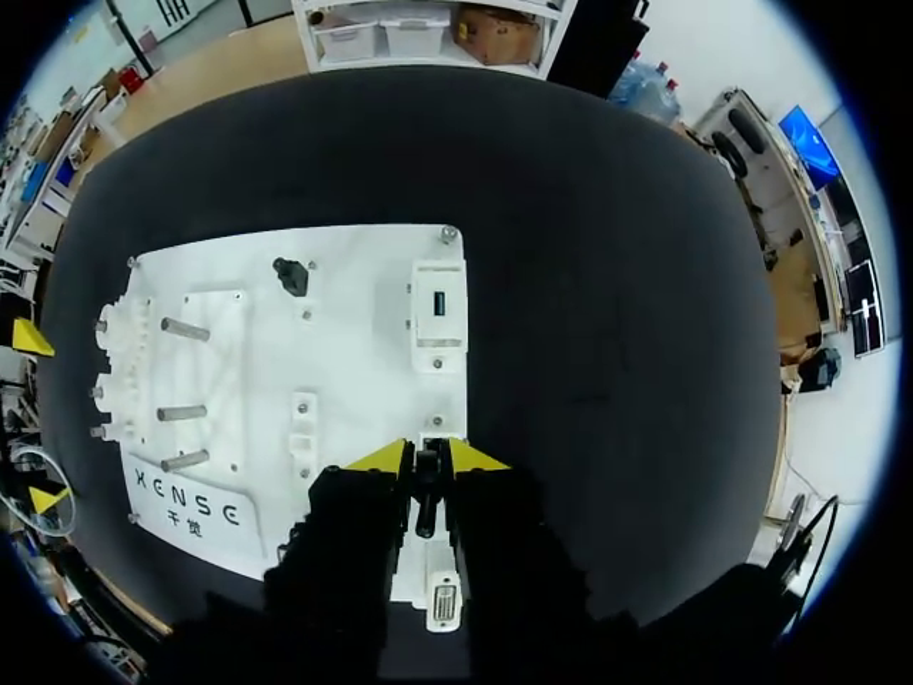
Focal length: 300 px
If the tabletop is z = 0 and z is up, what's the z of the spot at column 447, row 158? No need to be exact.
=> Roughly 0 centimeters.
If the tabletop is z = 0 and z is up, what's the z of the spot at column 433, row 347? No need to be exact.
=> Roughly 3 centimeters.
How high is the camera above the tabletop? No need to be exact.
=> Roughly 18 centimeters.
